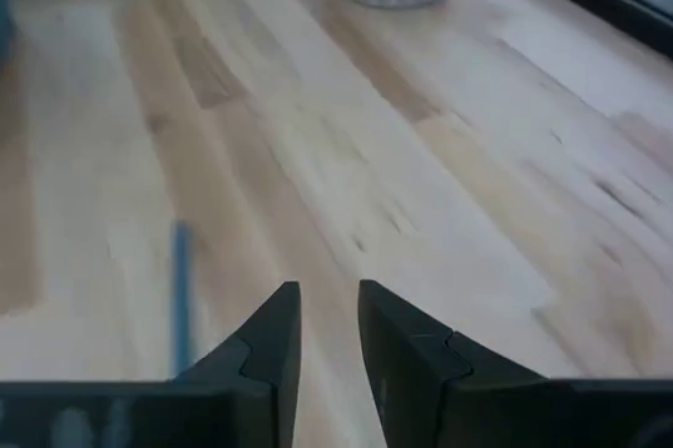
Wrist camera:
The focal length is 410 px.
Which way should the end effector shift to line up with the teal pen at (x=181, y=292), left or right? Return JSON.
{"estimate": "left"}
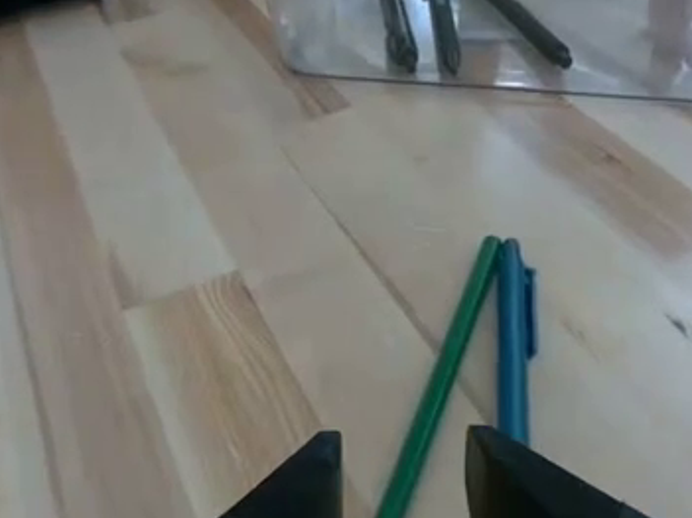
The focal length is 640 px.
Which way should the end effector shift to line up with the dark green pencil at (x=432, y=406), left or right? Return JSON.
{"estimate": "right"}
